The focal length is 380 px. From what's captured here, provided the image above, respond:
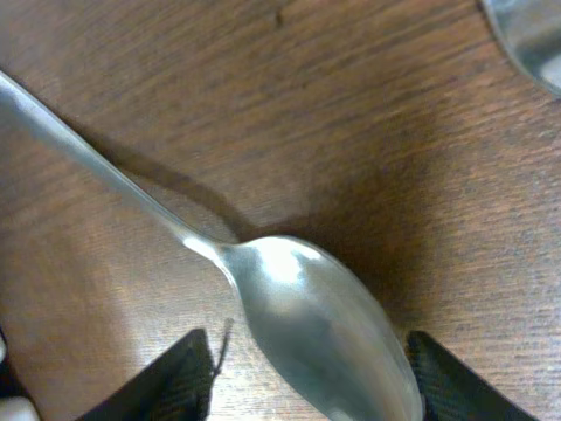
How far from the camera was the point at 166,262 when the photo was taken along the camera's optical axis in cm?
13.4

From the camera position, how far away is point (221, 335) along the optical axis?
13.2cm

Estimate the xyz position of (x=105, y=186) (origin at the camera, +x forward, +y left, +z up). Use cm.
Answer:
(13.8, 6.2, 0.8)

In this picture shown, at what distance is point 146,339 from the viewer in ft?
0.489

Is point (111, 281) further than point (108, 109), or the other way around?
point (111, 281)

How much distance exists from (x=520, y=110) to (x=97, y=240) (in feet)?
0.468

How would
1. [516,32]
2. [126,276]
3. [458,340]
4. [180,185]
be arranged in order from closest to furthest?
[516,32]
[458,340]
[180,185]
[126,276]

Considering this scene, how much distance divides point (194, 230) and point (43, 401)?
143 millimetres

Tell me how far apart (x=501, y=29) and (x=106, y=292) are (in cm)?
15.4

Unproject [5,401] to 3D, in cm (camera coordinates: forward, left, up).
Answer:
(19.1, 13.2, -9.2)

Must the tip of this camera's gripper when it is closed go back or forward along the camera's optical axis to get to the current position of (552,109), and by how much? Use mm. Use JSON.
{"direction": "back", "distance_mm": 19}

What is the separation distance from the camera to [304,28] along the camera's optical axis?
0.310 feet

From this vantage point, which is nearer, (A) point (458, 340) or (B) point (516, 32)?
(B) point (516, 32)

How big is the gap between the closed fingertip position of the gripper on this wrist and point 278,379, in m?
0.038

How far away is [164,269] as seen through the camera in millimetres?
136

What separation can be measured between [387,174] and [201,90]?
5.9 centimetres

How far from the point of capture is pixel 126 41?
11.9cm

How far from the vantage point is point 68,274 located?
0.160 metres

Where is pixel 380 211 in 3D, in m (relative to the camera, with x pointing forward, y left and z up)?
(0.097, -0.026, 0.000)

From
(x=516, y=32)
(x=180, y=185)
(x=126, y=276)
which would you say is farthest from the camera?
(x=126, y=276)

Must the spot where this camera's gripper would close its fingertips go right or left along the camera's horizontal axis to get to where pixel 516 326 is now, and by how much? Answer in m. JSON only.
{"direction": "right", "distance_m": 0.052}

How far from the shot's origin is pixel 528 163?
8.0cm

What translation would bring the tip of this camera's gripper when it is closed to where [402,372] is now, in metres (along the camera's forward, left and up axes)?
(0.001, -0.025, -0.007)

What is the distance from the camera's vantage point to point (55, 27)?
0.130 meters

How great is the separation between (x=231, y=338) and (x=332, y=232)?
0.055 m

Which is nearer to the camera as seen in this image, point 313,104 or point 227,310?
point 313,104

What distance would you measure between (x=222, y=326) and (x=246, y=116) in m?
0.071
